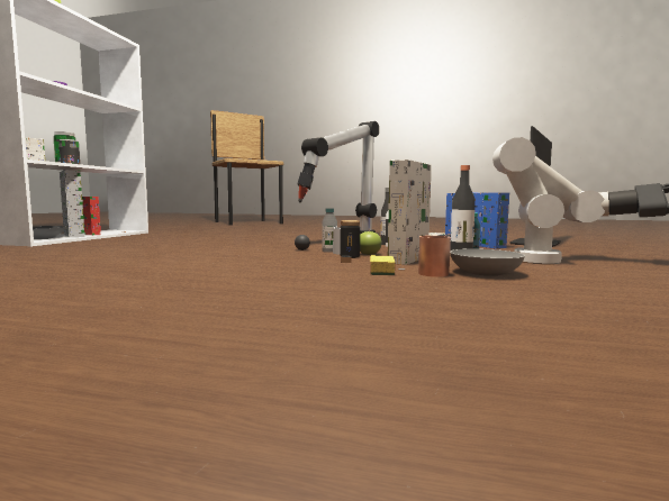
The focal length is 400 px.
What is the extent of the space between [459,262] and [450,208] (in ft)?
2.616

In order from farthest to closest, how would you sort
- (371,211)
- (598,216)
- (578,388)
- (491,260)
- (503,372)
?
(371,211) → (598,216) → (491,260) → (503,372) → (578,388)

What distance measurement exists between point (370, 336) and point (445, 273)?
1.567 feet

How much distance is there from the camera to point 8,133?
1451mm

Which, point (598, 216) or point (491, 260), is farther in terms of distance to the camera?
point (598, 216)

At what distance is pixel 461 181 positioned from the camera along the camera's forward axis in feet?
4.448

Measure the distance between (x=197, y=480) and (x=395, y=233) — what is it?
923mm

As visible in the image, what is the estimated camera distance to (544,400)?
0.366m

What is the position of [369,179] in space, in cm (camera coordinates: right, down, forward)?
(16.5, -34.1, 187.9)

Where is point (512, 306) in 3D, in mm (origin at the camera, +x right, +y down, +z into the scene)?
(308, 96, 690)

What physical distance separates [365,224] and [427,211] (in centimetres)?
68.0

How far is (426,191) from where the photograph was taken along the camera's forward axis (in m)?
1.216

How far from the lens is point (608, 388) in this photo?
1.282 feet

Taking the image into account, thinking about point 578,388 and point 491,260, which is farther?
point 491,260

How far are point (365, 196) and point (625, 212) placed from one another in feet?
3.338

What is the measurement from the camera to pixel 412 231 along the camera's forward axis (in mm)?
1140

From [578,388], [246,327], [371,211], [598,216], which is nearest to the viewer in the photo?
[578,388]

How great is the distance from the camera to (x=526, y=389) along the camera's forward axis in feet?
1.270

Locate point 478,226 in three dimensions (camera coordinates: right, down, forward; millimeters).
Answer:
(517, -88, 1425)

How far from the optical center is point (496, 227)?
4.899 ft

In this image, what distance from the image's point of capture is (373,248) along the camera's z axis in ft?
4.212

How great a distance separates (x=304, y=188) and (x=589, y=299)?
1022mm
